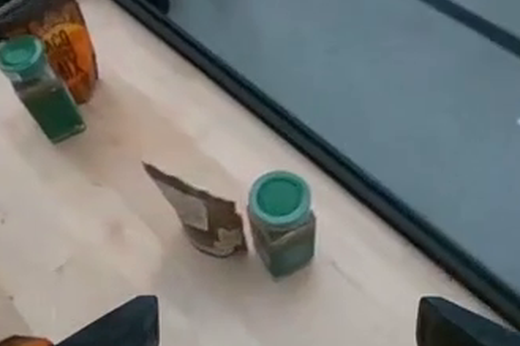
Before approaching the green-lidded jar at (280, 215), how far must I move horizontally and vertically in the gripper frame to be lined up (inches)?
right by 0.7 in; down by 2.6 in
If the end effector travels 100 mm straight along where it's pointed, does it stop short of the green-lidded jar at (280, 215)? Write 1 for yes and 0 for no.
1
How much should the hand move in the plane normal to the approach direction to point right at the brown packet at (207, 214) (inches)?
left by 1.4 in; down by 3.0 in
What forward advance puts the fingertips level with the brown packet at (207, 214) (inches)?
11.2 in
